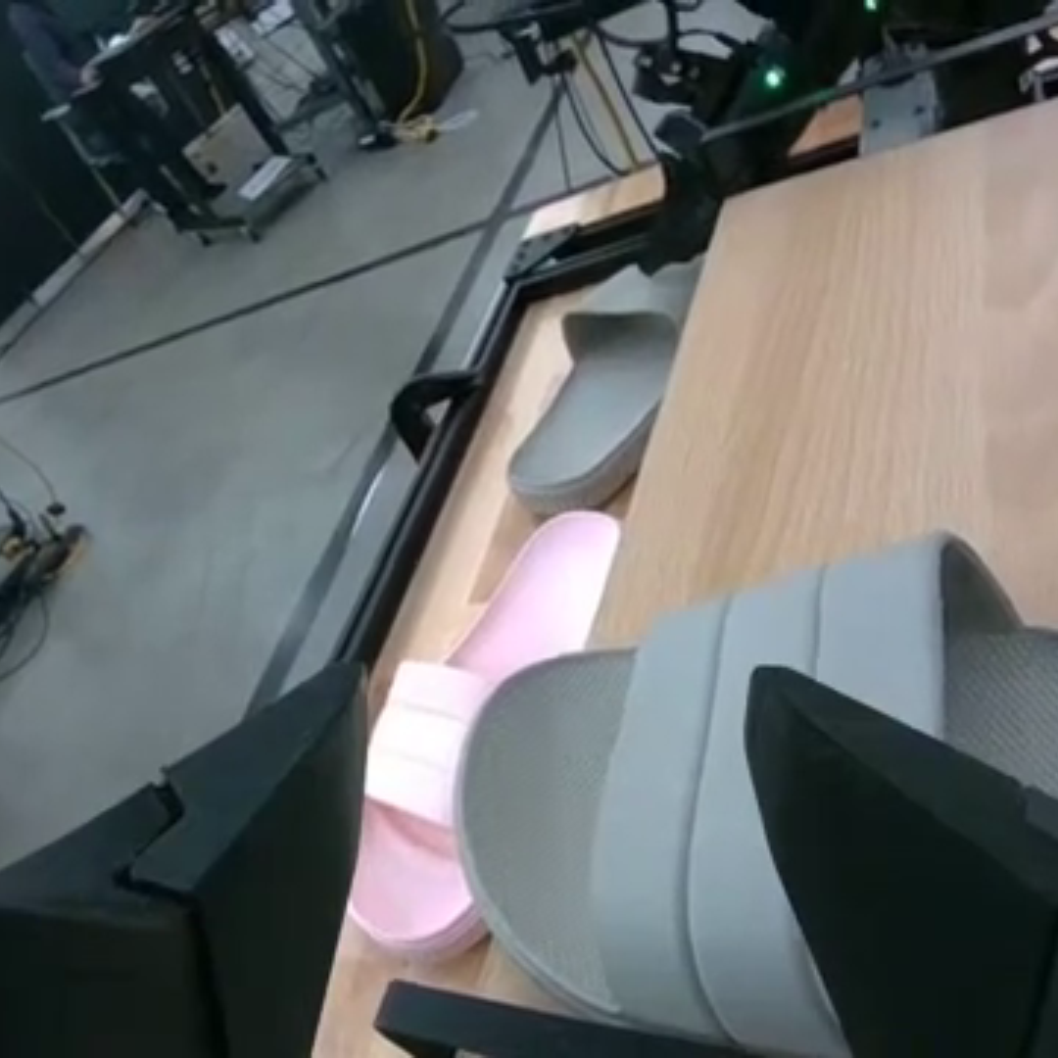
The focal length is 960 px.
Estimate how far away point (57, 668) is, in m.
2.652
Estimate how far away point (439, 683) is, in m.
0.468
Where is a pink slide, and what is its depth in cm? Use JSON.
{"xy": [409, 906], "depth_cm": 42.6}
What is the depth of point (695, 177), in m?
0.569
